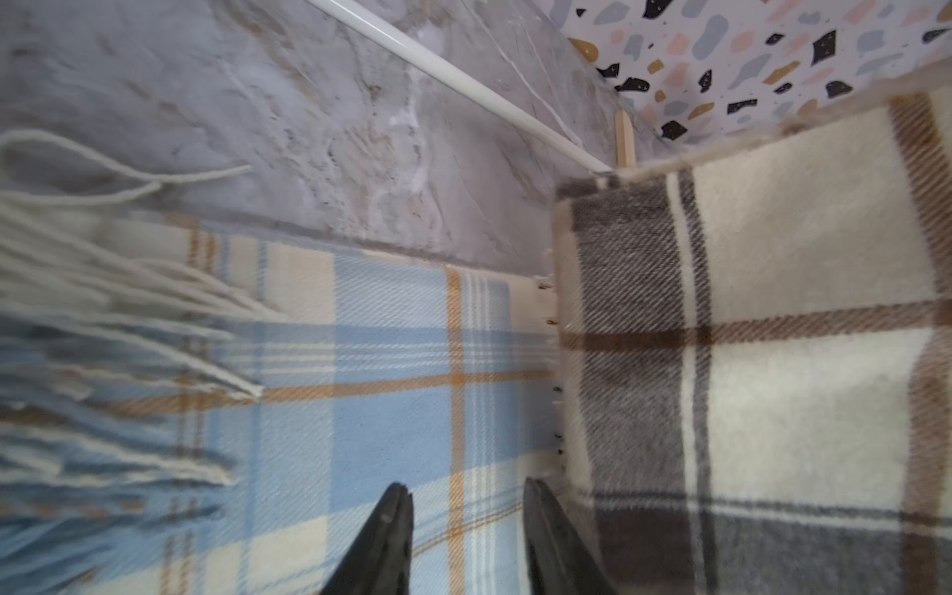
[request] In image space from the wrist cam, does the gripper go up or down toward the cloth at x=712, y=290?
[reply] Up.
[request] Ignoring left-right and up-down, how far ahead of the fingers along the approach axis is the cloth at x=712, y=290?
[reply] About 3.3 inches.
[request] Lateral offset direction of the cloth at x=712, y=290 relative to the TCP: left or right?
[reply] Right.
